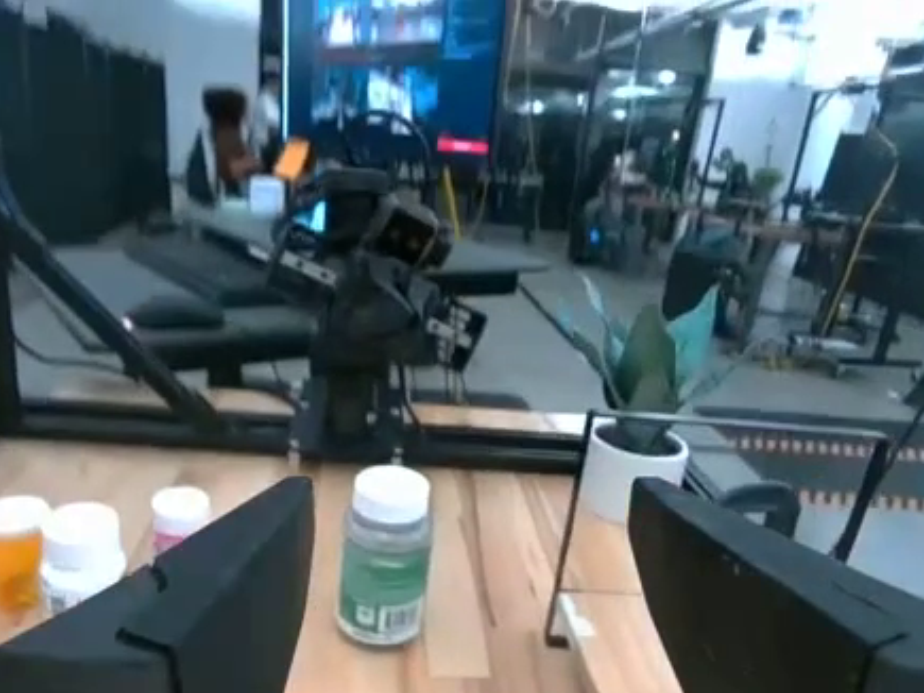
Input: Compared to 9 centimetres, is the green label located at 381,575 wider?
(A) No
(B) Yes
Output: A
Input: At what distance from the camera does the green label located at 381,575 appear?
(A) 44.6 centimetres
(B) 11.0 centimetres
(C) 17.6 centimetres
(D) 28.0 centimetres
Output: A
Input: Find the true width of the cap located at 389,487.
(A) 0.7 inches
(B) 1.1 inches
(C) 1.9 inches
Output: C
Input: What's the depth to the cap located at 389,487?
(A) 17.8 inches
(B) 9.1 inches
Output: A
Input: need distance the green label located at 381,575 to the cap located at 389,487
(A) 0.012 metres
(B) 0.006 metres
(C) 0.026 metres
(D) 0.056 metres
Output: D
